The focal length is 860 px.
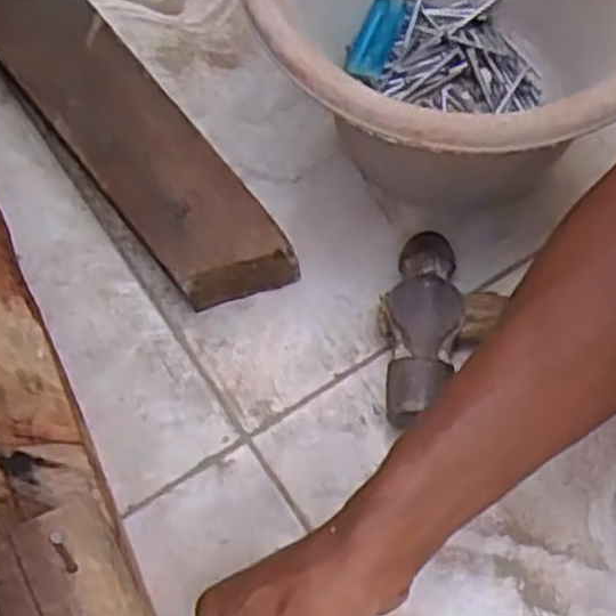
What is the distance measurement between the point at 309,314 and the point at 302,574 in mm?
212

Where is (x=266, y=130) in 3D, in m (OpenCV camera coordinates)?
(-0.026, -0.115, 0.601)

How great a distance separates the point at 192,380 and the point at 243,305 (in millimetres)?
57

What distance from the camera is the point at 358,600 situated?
355 millimetres

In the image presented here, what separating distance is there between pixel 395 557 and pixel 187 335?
0.775 ft

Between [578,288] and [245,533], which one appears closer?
[578,288]

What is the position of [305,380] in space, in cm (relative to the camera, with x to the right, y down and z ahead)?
(-0.1, 4.5, 52.8)

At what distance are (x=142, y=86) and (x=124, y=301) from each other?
0.431 ft

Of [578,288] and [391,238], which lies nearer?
[578,288]

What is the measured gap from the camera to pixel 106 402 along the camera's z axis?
530mm

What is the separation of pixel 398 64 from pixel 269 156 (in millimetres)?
103

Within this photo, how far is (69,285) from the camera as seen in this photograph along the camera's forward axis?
568 millimetres

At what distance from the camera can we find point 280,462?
1.664 feet

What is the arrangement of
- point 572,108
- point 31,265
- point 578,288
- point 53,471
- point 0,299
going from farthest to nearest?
point 31,265 > point 0,299 > point 53,471 > point 572,108 > point 578,288

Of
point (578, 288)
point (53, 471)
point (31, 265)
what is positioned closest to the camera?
point (578, 288)

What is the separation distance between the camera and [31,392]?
498mm

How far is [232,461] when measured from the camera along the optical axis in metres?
0.51

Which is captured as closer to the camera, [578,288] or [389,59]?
[578,288]

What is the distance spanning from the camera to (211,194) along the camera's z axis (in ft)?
1.72

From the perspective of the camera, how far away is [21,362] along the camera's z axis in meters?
0.51

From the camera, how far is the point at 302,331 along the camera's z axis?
539 millimetres

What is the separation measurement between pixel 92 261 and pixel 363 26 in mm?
231

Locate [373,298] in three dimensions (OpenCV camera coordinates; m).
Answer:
(0.041, -0.005, 0.540)
